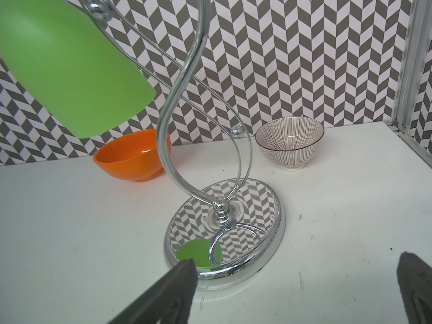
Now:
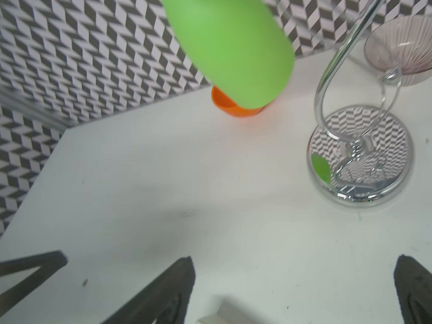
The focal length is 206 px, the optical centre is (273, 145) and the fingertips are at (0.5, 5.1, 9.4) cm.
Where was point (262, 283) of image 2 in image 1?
out of view
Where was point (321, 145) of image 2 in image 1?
[188, 219]
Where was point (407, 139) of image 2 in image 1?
[280, 213]
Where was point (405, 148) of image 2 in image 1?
[274, 220]
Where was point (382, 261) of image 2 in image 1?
out of view
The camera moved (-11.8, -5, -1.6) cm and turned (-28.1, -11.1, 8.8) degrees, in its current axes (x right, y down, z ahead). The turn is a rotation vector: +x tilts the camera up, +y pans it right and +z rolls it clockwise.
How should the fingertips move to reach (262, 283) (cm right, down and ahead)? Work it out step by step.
Match in image 1: out of view, so can't triangulate
Estimated depth: about 25.5 cm
Right of the camera: about -1.4 cm
Down from the camera: about 16.0 cm
From the fingertips = (right, down, depth) - fingertips = (-1.4, 16.0, 25.5) - (0.5, 5.1, 9.4) = (-1.9, 10.9, 16.1) cm
Between the fingers? no
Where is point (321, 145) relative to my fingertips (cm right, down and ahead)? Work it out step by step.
Match in image 1: (188, 219)
Lens distortion: small
Corrected for the turn = (188, 219) rotated by (28.1, 11.1, -8.8) degrees = (239, 122)
Shift in x = 239 - 321 = -82 px
Pixels from centre = 239 - 273 = -34 px
Depth = (focal length * move right - pixels from centre * move ahead) / shift = (206 * (-11.8) - (-34) * (-1.6)) / (-82) = (-2430.8 - 54.4) / (-82) = -2485.2 / (-82) = 30.3 cm
Right of the camera = (x - centre x) * depth / focal length = (321 - 273) * 30.3 / 206 = 7.1 cm
Down from the camera = (y - centre y) * depth / focal length = (145 - 145) * 30.3 / 206 = 0.0 cm
From the fingertips = (right, down, depth) - fingertips = (7.1, 0.0, 30.3) - (0.5, 5.1, 9.4) = (6.6, -5.1, 20.9) cm
Between the fingers? no
